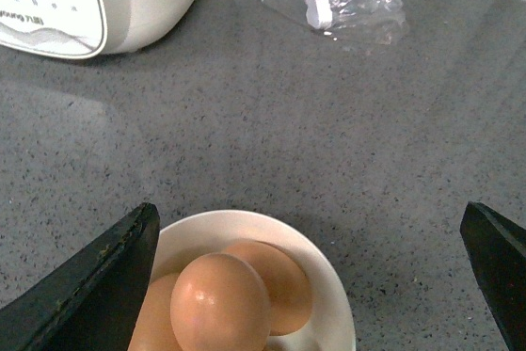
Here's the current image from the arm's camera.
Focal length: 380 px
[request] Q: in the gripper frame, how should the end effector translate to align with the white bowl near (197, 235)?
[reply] Left: 4.9 centimetres, down: 8.2 centimetres
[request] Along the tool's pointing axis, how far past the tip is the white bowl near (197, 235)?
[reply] 7.1 centimetres
